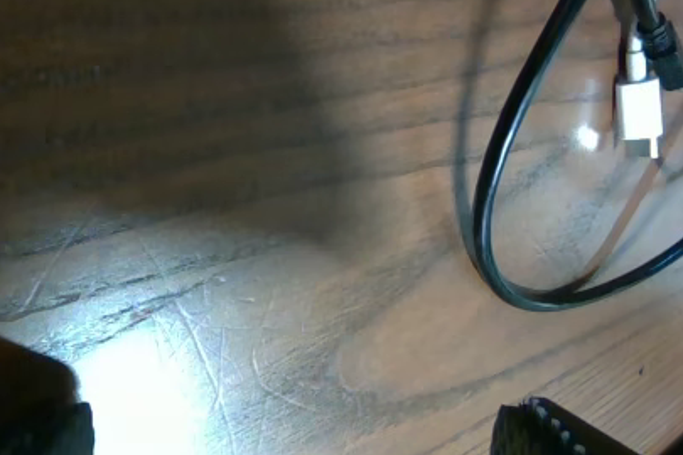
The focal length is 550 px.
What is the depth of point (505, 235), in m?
0.149
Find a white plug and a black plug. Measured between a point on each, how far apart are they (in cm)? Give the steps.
White plug: at (638, 100), depth ≈ 15.3 cm
Black plug: at (665, 51), depth ≈ 14.6 cm
Difference across the image ≈ 1.2 cm
Depth difference = 15.3 - 14.6 = 0.7 cm
Total distance = √(difference across the image² + depth difference²) = √(1.2² + 0.7²) = 1.4 cm
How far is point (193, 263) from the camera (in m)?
0.101
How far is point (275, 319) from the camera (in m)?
0.115
